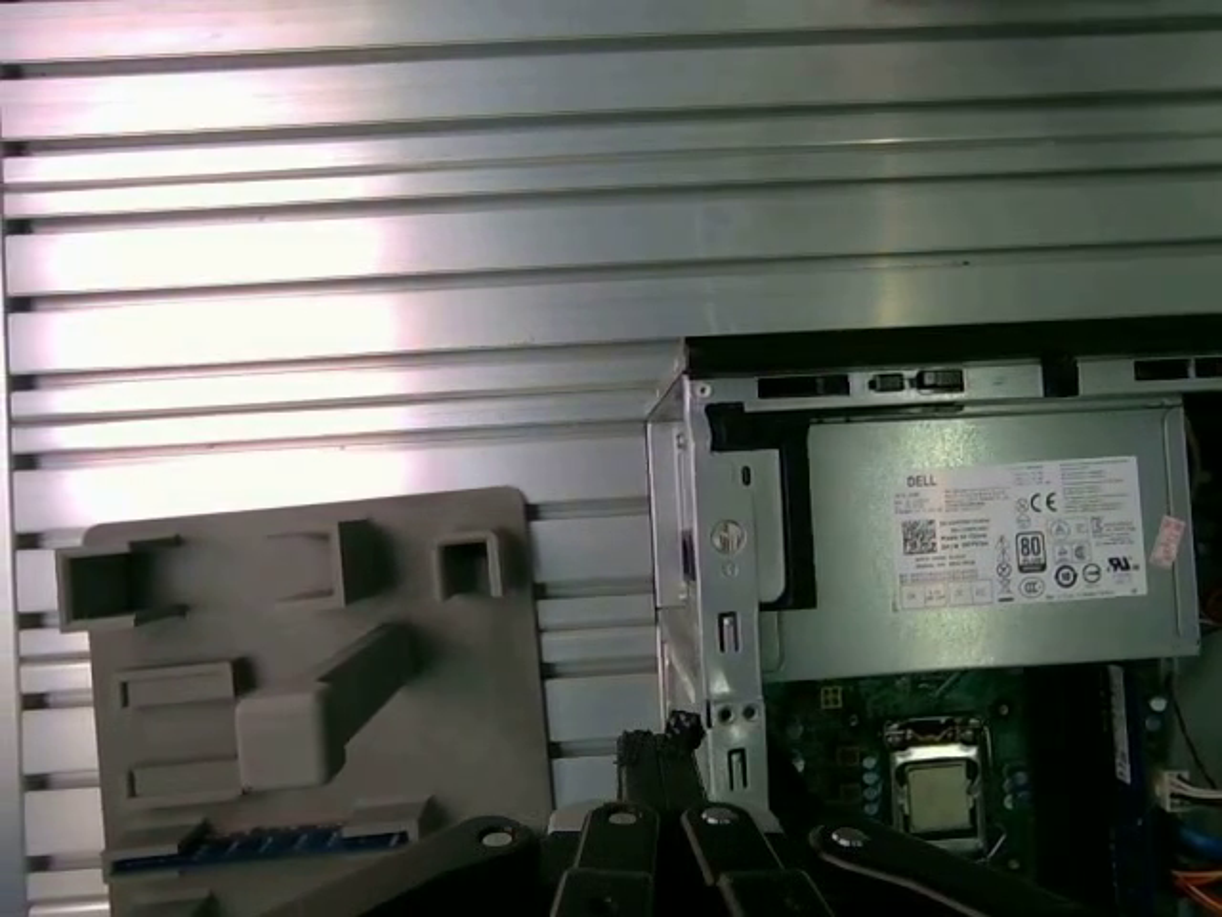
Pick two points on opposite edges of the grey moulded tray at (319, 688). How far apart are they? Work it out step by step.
Physical span ≈ 21.8 cm
Edges: (98, 727), (541, 687)
Apparent span = √((541 - 98)² + (727 - 687)²) = 445 px
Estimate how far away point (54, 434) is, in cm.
37.8
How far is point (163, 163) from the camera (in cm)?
38.3
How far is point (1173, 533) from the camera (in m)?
0.227
